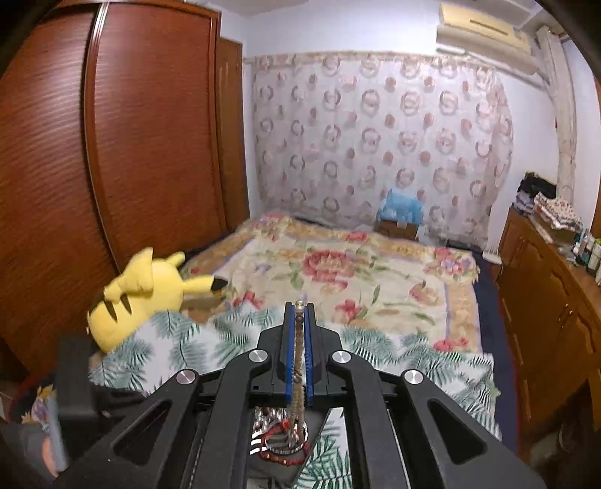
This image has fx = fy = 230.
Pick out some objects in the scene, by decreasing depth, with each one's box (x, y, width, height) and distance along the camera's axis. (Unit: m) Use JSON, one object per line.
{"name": "blue plastic bag", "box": [377, 189, 46, 37], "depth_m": 1.751}
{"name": "patterned curtain", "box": [249, 52, 264, 194], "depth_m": 1.737}
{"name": "brown cardboard box", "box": [374, 219, 44, 22], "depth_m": 1.675}
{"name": "floral blanket", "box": [182, 215, 300, 137], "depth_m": 0.991}
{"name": "yellow plush toy", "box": [87, 248, 141, 104], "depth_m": 0.604}
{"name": "floral blanket", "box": [90, 302, 410, 187], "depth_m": 0.366}

